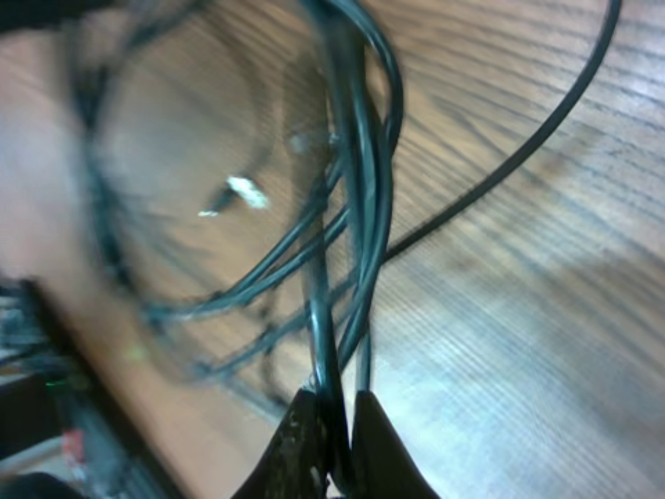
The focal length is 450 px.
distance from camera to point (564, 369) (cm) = 19.0
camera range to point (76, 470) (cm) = 45.0
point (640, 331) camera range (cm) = 17.2
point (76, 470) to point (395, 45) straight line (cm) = 48.5
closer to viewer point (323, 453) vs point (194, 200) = point (323, 453)
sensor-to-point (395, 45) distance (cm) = 21.7
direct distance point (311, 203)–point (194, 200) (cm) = 10.6
